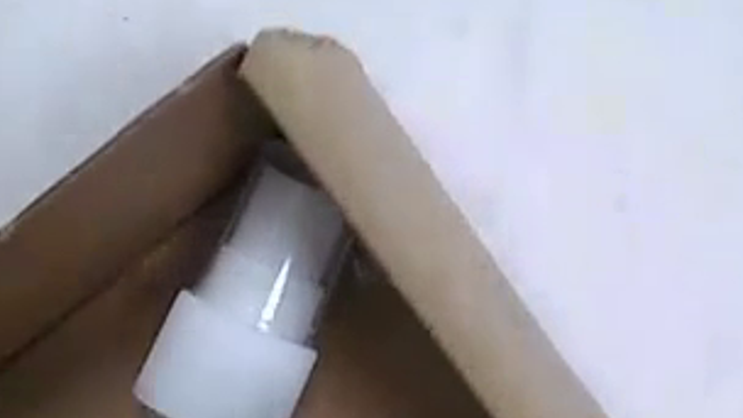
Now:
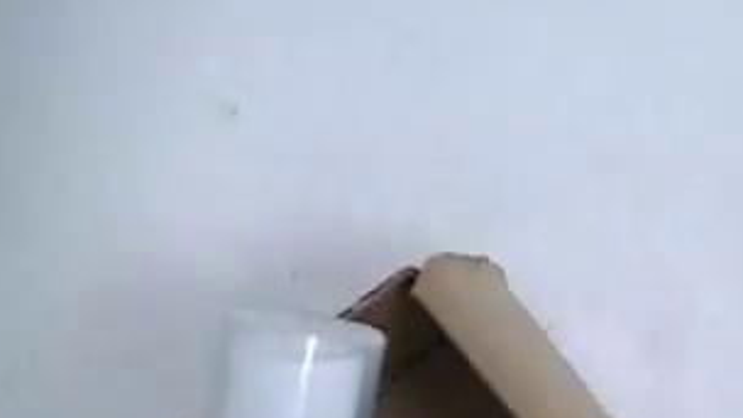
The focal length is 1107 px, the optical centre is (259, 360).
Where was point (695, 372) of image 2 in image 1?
[564, 71]
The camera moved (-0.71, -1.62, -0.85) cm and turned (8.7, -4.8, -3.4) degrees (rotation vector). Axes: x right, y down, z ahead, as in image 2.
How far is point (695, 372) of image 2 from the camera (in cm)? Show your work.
Match in image 1: (564, 71)
Lens distortion: small
With the camera's turn undone = (564, 71) rotated by (-8.7, 4.8, 3.4) degrees = (669, 261)
Disparity in y = 261 - 372 = -111 px
Pixels from centre = 261 - 360 = -99 px
Depth = (focal length × move down - pixels from centre × move ahead) / disparity = (1107 × (-1.62) - (-99) × (-0.85)) / (-111) = (-1793.34 - 84.15) / (-111) = -1877.49 / (-111) = 16.9 cm
